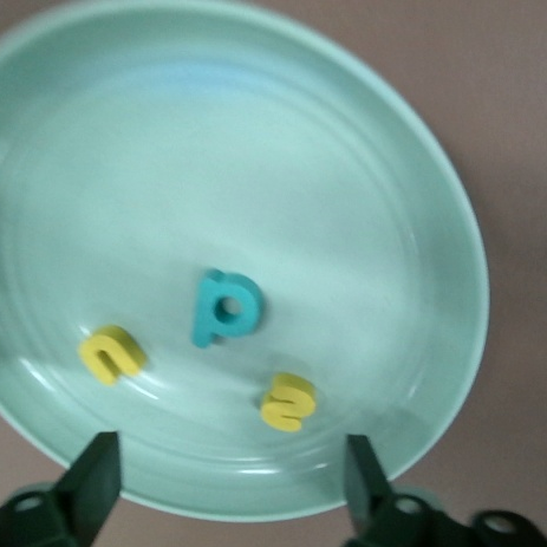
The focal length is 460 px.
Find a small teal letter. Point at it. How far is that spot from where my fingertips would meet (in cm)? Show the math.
Where the fingertips would meet: pixel (236, 451), depth ≈ 16.4 cm
Small teal letter: pixel (230, 300), depth ≈ 17.7 cm
Forward = object depth - fingertip depth = 17.7 - 16.4 = 1.3 cm
Right of the fingertips ≈ -0.3 cm
Down from the fingertips ≈ -5.4 cm
Total distance = √(forward² + right² + down²) = √(1.3² + (-0.3)² + (-5.4)²) = 5.6 cm
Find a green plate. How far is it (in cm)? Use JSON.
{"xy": [128, 148], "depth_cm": 15.7}
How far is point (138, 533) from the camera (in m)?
0.261
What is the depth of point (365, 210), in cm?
15.2
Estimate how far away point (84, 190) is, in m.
0.166
